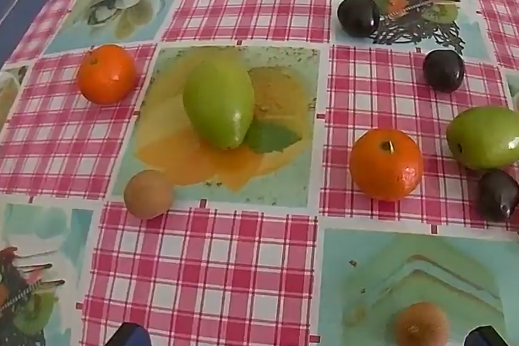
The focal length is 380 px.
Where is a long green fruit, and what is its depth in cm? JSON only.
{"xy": [220, 101], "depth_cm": 18.7}
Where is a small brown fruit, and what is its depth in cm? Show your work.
Pixel: (147, 195)
Edges: (149, 169), (149, 219)
Apparent size = 219 - 169 = 50 px
Actual size ≈ 2.5 cm
Distance = focal length × actual size / apparent size = 380 × 2.5 / 50 = 19.0 cm
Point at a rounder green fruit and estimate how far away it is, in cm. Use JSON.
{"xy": [488, 138], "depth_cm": 17.8}
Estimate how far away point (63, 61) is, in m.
0.24
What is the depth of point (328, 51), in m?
0.24
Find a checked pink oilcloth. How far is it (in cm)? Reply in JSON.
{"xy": [205, 275], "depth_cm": 18.4}
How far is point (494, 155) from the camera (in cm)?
17.8
